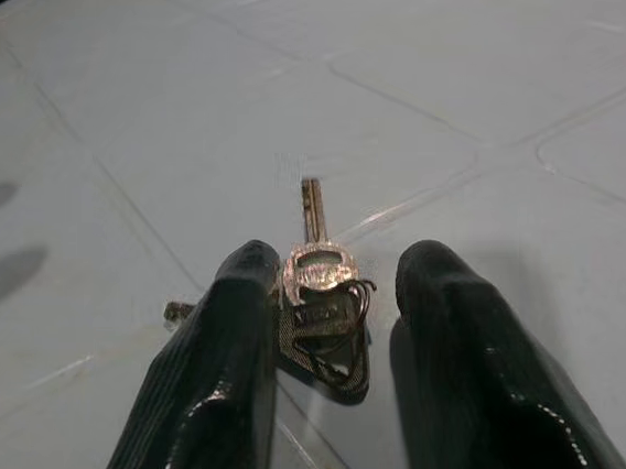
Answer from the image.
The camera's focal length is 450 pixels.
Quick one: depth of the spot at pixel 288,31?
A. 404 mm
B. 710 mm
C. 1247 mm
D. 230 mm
D
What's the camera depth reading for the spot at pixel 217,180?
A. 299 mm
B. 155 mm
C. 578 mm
B
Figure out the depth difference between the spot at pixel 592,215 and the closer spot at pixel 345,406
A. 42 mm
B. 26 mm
B
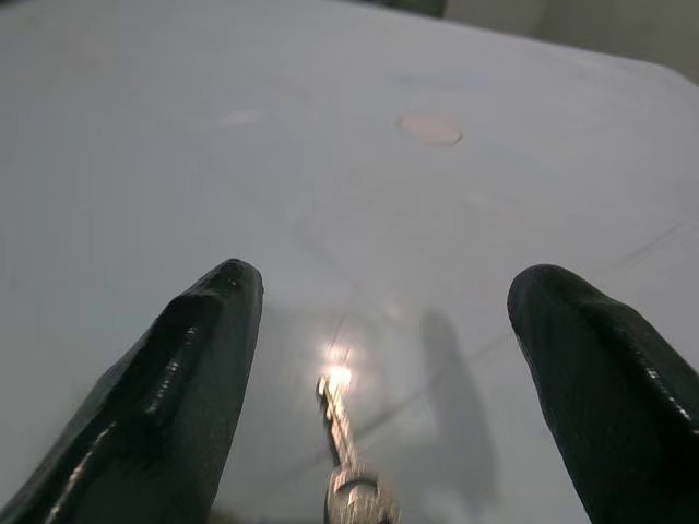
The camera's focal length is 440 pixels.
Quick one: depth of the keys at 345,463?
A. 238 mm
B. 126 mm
B
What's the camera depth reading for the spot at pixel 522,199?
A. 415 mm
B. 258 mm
B
